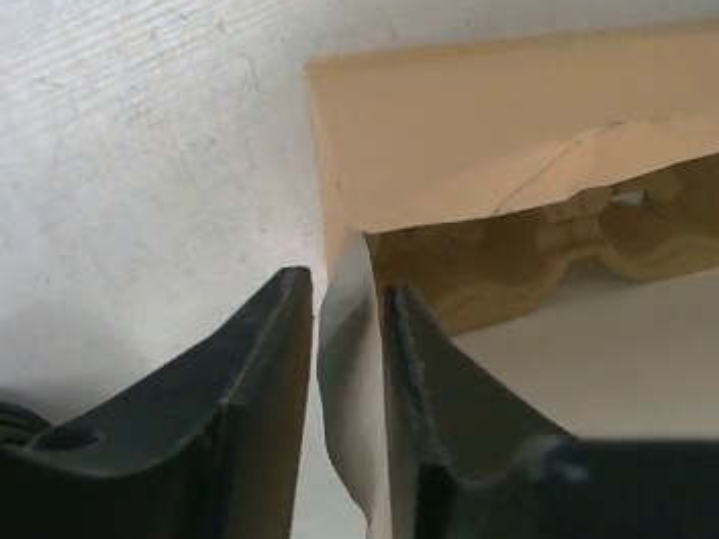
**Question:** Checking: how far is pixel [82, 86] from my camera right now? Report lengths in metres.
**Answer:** 0.366 m

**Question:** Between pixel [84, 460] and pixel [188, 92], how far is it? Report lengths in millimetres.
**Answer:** 324 mm

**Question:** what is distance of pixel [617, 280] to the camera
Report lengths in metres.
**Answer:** 0.373 m

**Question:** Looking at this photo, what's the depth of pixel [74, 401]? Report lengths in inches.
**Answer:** 16.3 in

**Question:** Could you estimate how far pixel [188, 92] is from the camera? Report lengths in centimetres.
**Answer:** 37.1 cm

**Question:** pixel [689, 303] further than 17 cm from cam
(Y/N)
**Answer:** Y

